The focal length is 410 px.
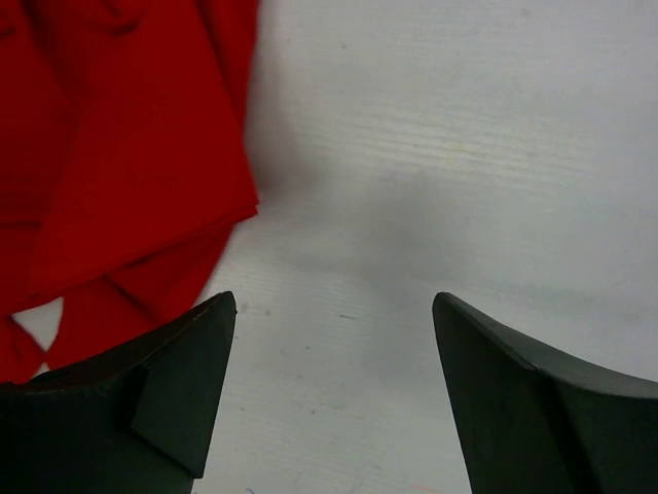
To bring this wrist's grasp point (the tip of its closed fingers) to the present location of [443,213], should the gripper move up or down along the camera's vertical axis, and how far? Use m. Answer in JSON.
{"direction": "up", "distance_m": 0.039}

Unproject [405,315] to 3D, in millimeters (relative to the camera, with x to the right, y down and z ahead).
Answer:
(38, 35, 228)

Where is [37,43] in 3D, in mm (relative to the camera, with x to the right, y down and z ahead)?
(-173, -121, 230)

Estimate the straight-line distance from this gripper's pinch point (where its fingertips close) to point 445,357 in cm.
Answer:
4.4

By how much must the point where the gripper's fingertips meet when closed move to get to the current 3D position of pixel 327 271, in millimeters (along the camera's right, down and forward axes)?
(-4, -8, 82)

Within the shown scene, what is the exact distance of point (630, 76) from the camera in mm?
189

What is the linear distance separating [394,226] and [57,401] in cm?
18.2

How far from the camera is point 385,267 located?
225 millimetres

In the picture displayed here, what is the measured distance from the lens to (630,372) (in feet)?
0.700

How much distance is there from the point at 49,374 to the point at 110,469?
22 mm

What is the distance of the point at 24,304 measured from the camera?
257 mm

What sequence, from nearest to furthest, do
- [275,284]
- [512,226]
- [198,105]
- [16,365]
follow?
1. [198,105]
2. [512,226]
3. [275,284]
4. [16,365]

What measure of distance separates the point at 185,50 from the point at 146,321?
0.152 meters

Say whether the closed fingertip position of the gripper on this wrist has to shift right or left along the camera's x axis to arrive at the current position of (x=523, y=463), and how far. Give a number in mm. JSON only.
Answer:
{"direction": "right", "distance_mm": 38}

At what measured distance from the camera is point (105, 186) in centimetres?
19.8

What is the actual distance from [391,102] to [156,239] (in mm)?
135

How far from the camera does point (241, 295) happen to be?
9.55 inches

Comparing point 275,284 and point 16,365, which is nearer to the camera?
point 275,284

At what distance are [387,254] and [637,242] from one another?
126 millimetres

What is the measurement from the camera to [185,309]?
0.239 metres

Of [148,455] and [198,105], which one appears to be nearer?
[148,455]

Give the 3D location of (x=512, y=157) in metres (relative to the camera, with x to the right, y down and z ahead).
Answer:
(0.089, -0.048, 0.204)

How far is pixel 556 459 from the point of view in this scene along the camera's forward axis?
0.067m

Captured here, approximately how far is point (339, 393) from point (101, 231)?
159 millimetres

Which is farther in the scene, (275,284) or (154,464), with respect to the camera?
(275,284)

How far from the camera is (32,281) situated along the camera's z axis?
209 millimetres

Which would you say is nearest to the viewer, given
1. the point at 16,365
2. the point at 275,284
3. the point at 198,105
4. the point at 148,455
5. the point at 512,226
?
the point at 148,455
